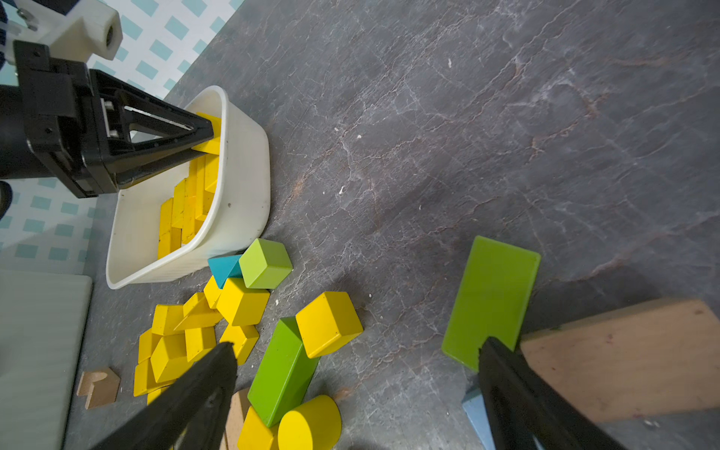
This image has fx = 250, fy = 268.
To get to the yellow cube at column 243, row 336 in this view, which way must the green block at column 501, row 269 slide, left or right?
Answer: Left
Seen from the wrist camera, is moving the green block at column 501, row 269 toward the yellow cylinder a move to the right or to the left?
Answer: Left
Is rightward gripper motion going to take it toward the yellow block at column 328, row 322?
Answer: No
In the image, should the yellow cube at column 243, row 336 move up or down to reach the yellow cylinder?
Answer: Down
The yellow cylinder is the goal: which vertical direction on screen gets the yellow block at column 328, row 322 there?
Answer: Down
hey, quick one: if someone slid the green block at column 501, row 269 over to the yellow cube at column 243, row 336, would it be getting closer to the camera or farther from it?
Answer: Farther
